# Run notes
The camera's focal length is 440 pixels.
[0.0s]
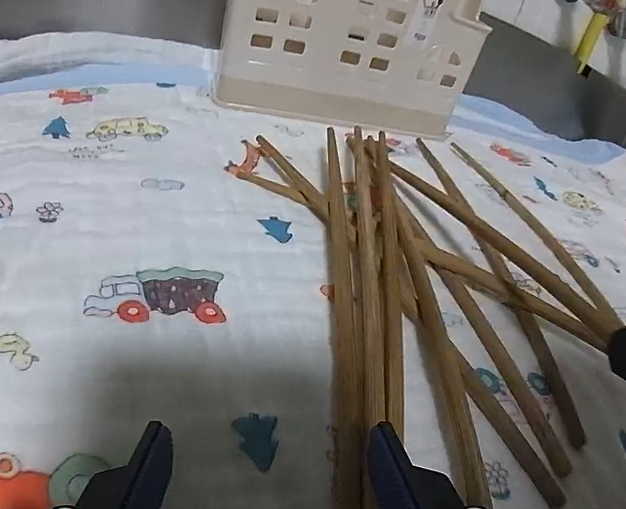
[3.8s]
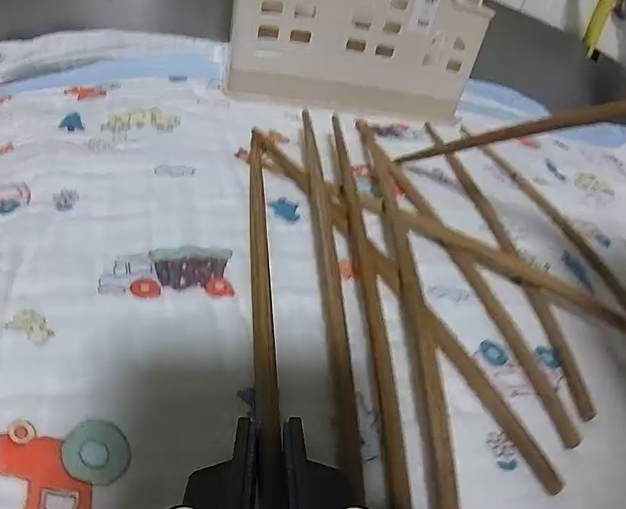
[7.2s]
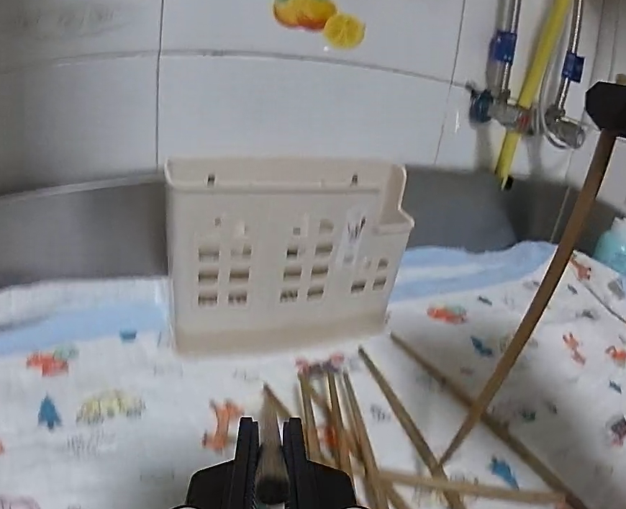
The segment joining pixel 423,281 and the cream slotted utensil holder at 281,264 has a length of 24 centimeters.
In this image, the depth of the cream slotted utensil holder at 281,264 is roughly 32 centimeters.
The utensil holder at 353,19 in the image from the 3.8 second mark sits 28 centimeters from the camera.
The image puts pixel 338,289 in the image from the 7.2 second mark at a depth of 35 centimeters.
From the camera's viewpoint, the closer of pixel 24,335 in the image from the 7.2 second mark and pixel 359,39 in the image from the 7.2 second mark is pixel 24,335 in the image from the 7.2 second mark.
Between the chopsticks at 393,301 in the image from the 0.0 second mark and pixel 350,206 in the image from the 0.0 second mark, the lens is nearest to the chopsticks at 393,301 in the image from the 0.0 second mark.
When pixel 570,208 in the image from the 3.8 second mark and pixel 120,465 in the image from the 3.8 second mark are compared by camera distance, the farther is pixel 570,208 in the image from the 3.8 second mark.
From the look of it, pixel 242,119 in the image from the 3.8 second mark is 28 centimeters from the camera.
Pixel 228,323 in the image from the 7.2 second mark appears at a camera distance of 33 centimeters.
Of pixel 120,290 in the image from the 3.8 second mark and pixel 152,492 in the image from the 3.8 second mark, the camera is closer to pixel 152,492 in the image from the 3.8 second mark.
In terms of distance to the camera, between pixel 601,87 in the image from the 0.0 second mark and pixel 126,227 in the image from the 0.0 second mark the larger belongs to pixel 601,87 in the image from the 0.0 second mark.
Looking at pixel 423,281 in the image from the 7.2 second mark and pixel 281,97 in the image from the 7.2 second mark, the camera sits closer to pixel 281,97 in the image from the 7.2 second mark.
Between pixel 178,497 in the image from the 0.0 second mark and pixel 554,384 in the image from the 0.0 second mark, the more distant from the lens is pixel 554,384 in the image from the 0.0 second mark.
